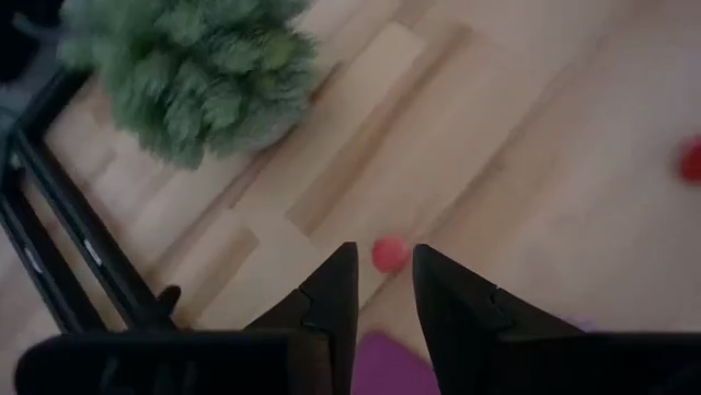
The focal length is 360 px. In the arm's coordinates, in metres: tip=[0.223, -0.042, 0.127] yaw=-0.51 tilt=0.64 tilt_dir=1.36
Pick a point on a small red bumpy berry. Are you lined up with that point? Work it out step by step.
Small red bumpy berry: pixel (390, 248)
Spot straight below the gripper: (413, 280)
Offset right in the image ≈ -0.014 m
Offset up in the image ≈ 0.022 m
Image right, in the arm's axes = (cos(yaw), sin(yaw)) = (cos(-0.51), sin(-0.51)) = (0.873, -0.488)
Image up, in the arm's axes = (-sin(yaw), cos(yaw)) = (0.488, 0.873)
Move = offset right * image right + offset up * image up = -0.014 * (0.873, -0.488) + 0.022 * (0.488, 0.873) = (-0.001, 0.026) m
Goal = tip + move = (0.223, -0.042) + (-0.001, 0.026) = (0.222, -0.016) m
Distance to move = sqrt((-0.001)^2 + 0.026^2) = 0.026 m
Lined up (within 0.02 m)? 0.026 >= 0.02, so no
